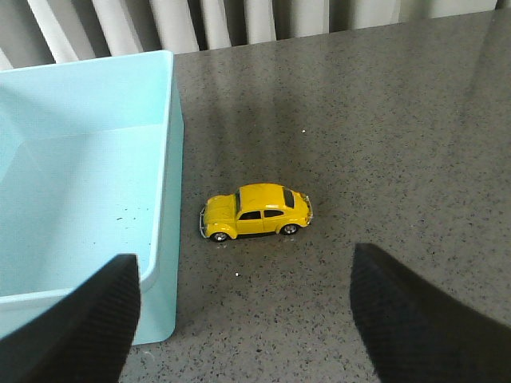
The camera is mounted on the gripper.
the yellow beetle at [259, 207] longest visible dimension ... 11.1 cm
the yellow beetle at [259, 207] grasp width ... 4.7 cm
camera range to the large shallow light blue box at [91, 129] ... 52.7 cm
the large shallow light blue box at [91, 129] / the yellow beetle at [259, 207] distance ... 29.1 cm
